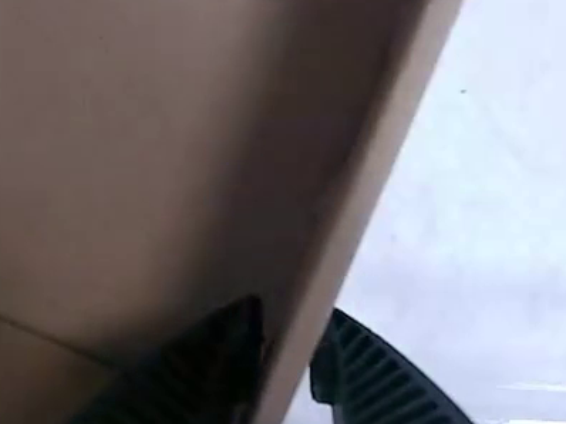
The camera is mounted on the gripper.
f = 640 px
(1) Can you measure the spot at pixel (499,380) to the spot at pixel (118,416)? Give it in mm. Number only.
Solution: 93
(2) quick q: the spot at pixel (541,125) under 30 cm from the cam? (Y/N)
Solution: Y.
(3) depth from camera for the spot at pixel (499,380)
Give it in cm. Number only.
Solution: 15
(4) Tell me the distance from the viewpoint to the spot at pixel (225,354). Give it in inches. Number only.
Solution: 5
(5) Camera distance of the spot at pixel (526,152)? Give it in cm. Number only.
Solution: 15
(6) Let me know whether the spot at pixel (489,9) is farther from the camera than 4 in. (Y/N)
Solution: Y.
